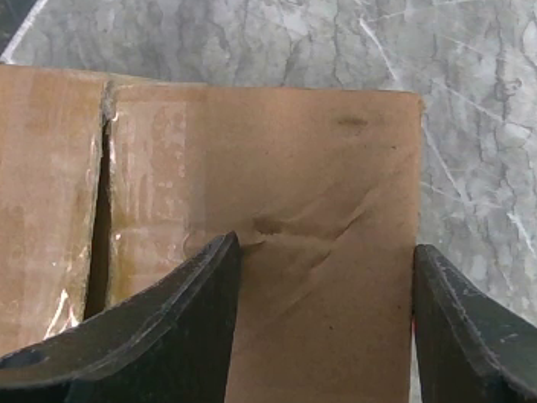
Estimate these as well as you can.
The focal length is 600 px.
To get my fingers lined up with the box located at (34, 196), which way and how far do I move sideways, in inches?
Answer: 2.9 inches left
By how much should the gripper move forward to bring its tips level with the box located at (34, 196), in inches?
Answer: 0.4 inches
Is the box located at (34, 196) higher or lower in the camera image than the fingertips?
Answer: higher
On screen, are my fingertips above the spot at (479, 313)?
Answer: yes
